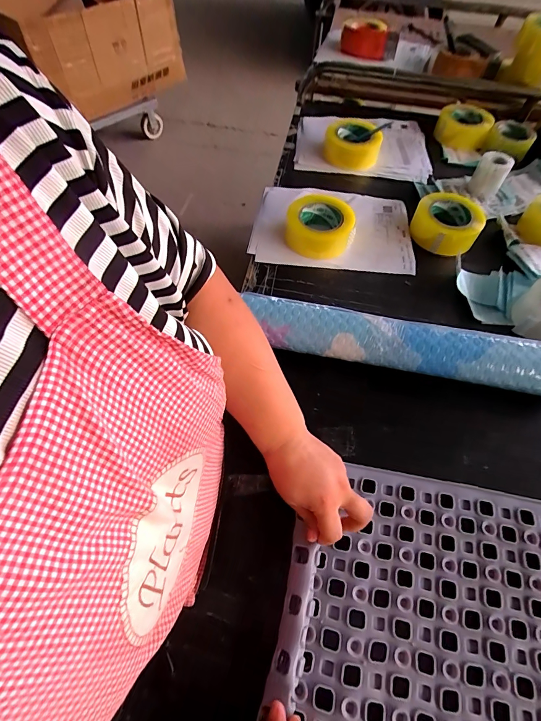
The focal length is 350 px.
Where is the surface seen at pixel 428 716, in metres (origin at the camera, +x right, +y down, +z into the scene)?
(0.155, 0.349, 0.326)

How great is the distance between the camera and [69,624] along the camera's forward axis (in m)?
0.178

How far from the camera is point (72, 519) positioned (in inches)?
7.08

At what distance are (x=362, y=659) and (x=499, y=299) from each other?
0.572 meters

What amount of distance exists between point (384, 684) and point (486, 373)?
386mm

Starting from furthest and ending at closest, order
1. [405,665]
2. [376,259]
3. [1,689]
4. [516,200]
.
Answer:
[516,200] → [376,259] → [405,665] → [1,689]

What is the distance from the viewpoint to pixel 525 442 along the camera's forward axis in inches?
19.14

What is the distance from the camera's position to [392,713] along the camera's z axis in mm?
327

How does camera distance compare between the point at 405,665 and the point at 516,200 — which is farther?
the point at 516,200

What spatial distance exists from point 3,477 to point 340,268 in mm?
595

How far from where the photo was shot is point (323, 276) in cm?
64.4

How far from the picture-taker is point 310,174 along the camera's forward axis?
2.609ft

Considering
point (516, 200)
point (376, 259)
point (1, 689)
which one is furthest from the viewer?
point (516, 200)

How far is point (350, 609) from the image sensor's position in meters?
0.371

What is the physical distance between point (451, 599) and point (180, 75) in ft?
8.312

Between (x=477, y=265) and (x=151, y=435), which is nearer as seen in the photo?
(x=151, y=435)

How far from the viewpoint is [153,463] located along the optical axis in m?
0.229

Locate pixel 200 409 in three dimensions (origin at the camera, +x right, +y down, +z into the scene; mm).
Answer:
(-52, 36, 256)

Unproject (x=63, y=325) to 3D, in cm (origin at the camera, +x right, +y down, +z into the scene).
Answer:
(-10.6, -1.7, 18.1)

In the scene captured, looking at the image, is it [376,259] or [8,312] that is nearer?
[8,312]

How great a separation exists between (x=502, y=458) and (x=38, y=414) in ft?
1.762

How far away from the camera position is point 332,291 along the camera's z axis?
2.016ft

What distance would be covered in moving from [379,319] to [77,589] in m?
0.453
